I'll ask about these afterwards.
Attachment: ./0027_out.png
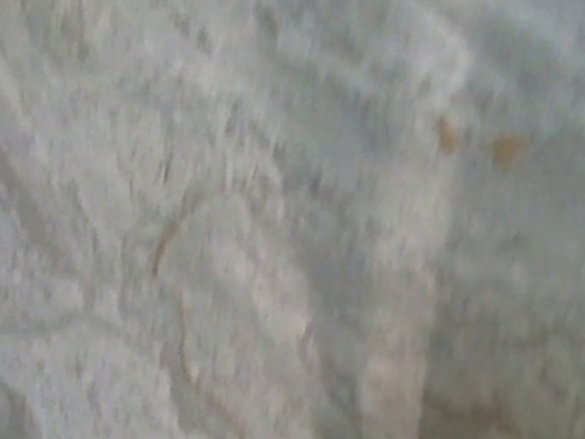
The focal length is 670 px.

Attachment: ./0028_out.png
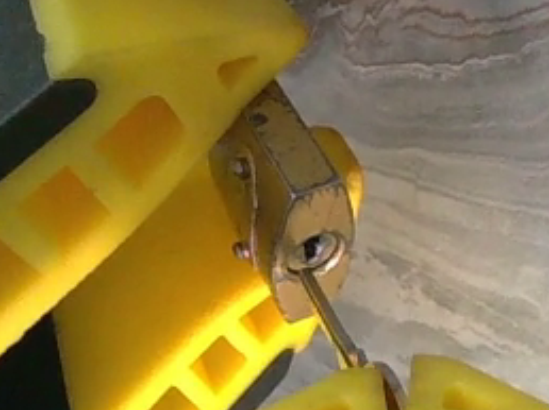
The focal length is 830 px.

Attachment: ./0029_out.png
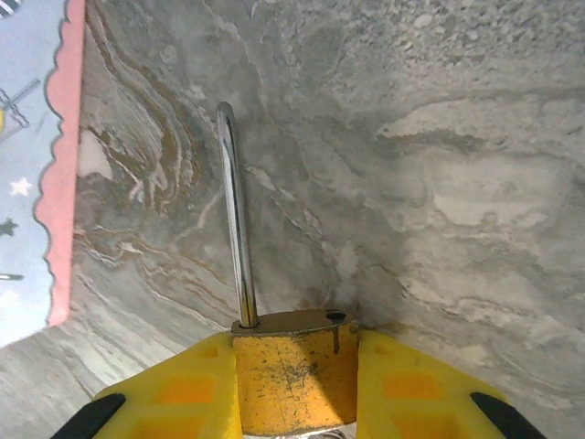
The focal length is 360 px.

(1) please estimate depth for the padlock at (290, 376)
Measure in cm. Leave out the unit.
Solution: 8.0
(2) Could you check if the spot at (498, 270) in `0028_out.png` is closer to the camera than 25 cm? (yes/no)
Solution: Yes.
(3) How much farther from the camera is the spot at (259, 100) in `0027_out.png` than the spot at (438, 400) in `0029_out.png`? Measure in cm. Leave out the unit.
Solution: 3.8
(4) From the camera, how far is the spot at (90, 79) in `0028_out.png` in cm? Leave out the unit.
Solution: 10.1
